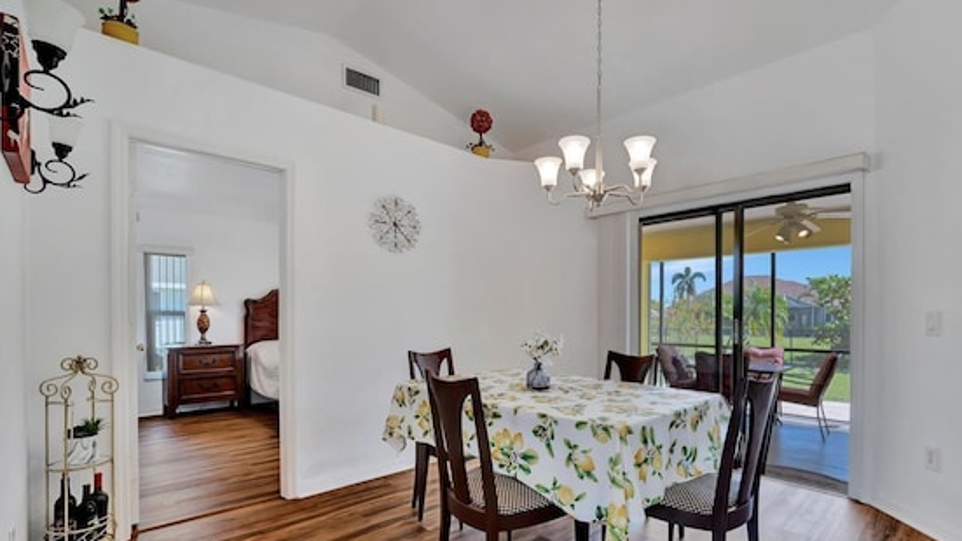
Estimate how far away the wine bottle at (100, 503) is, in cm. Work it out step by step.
Opposite edges: (100, 471), (100, 526)
Physical size ≈ 26.1 cm
Size in pixels = 526 - 471 = 55 px
Focal length ≈ 520 px
Depth = focal length · physical size / size in pixels = 520 · 26.1 / 55 = 246.8 cm
